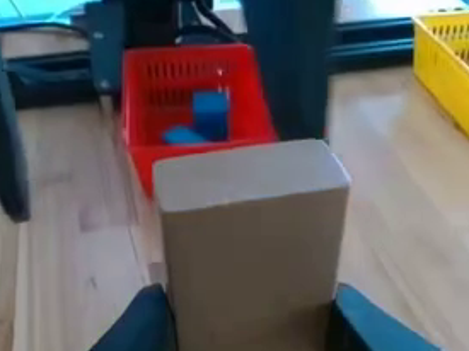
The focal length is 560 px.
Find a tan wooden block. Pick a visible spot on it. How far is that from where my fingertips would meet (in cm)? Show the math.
Where the fingertips would meet: at (242, 309), depth ~ 10.9 cm
Tan wooden block: at (251, 251), depth ~ 8.8 cm
Forward = object depth - fingertip depth = 8.8 - 10.9 = -2.1 cm
Right of the fingertips ~ -0.1 cm
Down from the fingertips ~ -1.3 cm
Total distance = sqrt(forward**2 + right**2 + down**2) = sqrt((-2.1)**2 + (-0.1)**2 + (-1.3)**2) = 2.5 cm
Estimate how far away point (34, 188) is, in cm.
44.3
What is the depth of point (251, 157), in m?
0.09
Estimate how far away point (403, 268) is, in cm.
37.3
